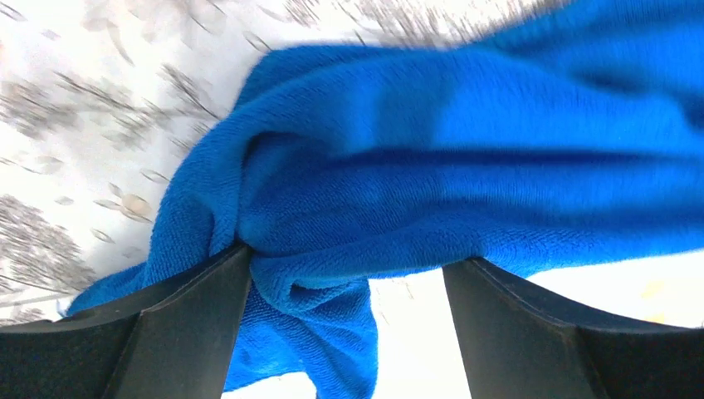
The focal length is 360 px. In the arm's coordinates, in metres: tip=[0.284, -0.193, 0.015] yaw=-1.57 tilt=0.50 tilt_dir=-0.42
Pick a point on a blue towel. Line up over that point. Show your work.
Blue towel: at (394, 161)
Spot straight below the gripper: (347, 249)
Gap right in the picture: about 0.019 m
Gap up in the picture: about 0.036 m
Picture right, in the arm's axes = (cos(yaw), sin(yaw)) = (cos(-1.57), sin(-1.57)) = (0.001, -1.000)
Picture up, in the arm's axes = (-sin(yaw), cos(yaw)) = (1.000, 0.001)
Move = gap right * picture right + gap up * picture up = 0.019 * (0.001, -1.000) + 0.036 * (1.000, 0.001) = (0.036, -0.019) m
Goal = tip + move = (0.284, -0.193) + (0.036, -0.019) = (0.320, -0.212) m
Distance to move = sqrt(0.036^2 + (-0.019)^2) = 0.041 m
Lined up already (within 0.02 m)? 0.041 >= 0.02, so no
